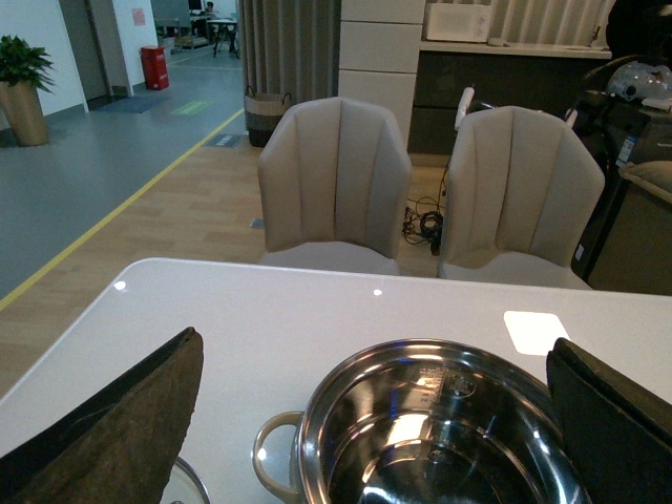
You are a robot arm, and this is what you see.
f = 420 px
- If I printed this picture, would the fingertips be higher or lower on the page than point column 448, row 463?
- In the picture, the fingertips appear higher than point column 448, row 463.
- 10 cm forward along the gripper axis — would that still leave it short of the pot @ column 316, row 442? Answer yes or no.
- yes
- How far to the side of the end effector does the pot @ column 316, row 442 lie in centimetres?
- From here, 2.3 cm to the left.
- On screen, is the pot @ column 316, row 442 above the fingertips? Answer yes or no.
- No.
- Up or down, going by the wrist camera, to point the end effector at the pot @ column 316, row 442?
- Down, as the camera sees it.
